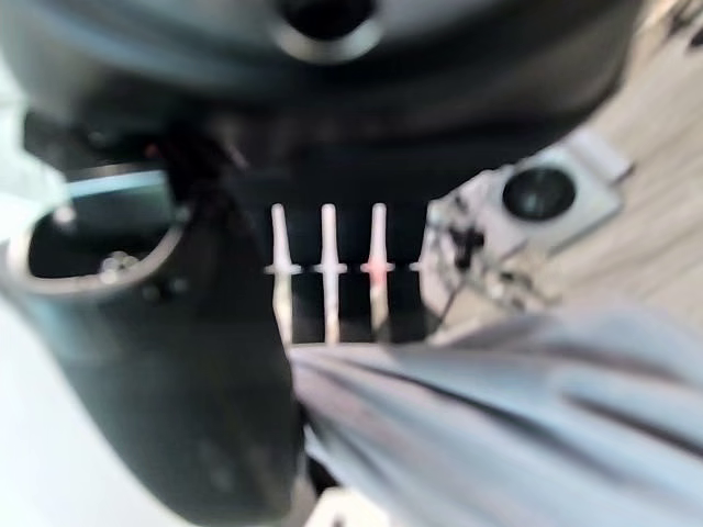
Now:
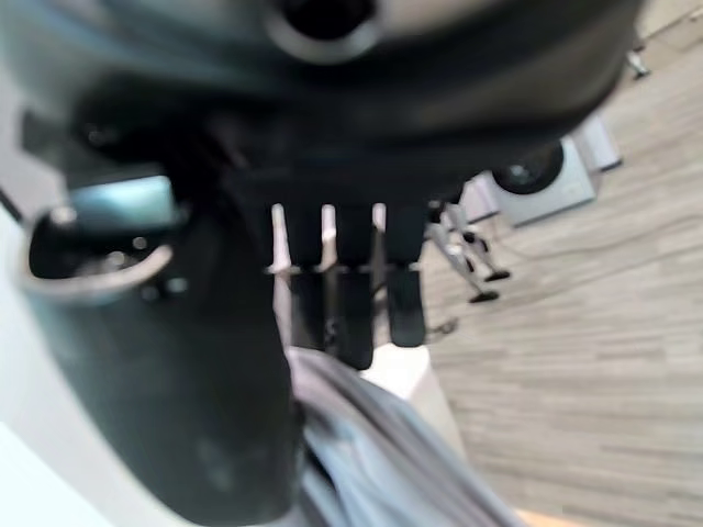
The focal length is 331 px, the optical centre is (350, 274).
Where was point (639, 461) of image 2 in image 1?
out of view
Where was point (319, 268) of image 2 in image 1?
moved
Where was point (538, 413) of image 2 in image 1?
hidden
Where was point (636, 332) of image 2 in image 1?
out of view
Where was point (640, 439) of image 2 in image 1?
out of view
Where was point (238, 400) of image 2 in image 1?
on the gripper
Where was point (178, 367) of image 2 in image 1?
on the gripper
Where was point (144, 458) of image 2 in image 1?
on the gripper
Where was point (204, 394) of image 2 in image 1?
on the gripper
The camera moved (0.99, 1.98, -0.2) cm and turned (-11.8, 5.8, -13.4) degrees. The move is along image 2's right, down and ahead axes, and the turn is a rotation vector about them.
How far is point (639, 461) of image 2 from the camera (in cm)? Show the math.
In image 1: out of view, so can't triangulate
Depth by eye ≈ 79.7 cm
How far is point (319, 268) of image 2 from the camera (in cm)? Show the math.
In image 1: it moved, so can't triangulate
Depth by eye ≈ 12.4 cm
